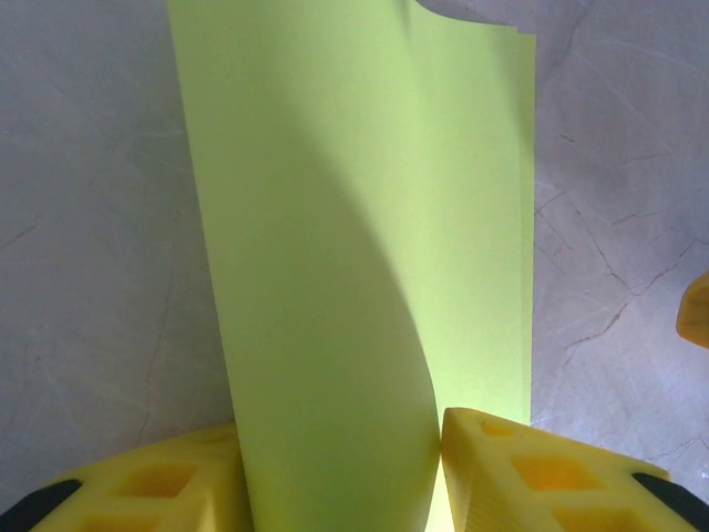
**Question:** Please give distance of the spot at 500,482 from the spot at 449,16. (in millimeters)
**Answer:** 89 millimeters

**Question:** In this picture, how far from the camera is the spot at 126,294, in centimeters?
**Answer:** 7.4 centimeters

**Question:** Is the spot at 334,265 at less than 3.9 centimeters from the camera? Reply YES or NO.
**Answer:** NO

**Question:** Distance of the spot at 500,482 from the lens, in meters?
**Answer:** 0.063 meters

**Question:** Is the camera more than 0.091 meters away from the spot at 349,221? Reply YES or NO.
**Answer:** NO

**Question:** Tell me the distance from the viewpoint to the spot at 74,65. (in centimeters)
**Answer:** 6.5 centimeters

